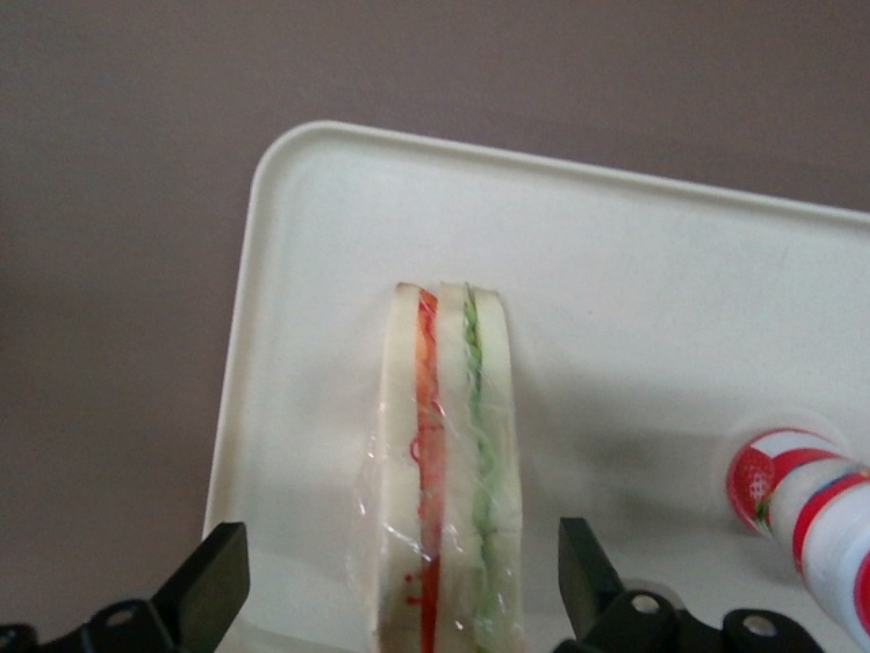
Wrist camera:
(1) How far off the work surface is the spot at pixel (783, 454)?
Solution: 24 mm
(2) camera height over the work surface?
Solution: 240 mm
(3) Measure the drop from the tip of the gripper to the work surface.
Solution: 84 mm
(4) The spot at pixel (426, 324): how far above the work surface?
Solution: 29 mm
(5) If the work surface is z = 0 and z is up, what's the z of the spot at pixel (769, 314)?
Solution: 0 mm
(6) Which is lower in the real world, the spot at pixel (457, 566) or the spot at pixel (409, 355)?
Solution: The spot at pixel (409, 355)
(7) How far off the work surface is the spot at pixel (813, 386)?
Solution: 0 mm
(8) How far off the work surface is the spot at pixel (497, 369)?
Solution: 35 mm
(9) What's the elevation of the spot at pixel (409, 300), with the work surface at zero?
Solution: 17 mm
